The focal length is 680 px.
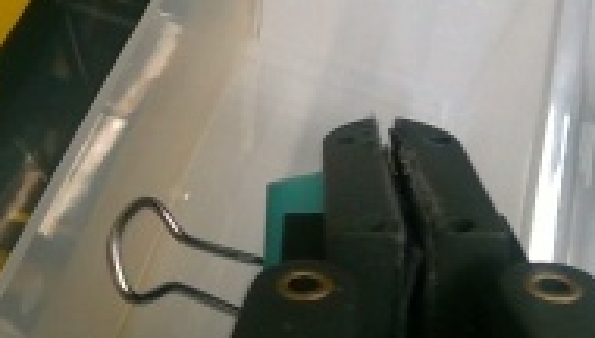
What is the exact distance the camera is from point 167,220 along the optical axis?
0.201 meters

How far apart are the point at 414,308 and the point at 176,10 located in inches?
2.98

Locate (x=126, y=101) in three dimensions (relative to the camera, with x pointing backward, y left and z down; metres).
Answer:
(-0.114, 0.028, -0.011)

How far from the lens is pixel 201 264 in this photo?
0.668 feet

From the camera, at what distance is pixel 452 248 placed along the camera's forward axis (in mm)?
78

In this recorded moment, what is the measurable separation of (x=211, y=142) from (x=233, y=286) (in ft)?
0.152

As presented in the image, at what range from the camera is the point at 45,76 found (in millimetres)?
220

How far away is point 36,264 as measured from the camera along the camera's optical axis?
0.098 m

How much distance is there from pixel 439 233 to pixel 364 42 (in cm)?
13.2

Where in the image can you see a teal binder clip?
(289, 208)

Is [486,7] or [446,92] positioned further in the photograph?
[446,92]

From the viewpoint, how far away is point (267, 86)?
226mm

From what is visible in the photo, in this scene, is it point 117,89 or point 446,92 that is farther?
point 446,92

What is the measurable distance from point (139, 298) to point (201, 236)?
26 millimetres

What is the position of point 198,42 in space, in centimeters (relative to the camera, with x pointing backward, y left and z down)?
(-16.0, 2.3, -3.0)

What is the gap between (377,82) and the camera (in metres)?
0.222

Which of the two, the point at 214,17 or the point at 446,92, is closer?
the point at 214,17

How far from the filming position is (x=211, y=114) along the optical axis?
8.56 inches
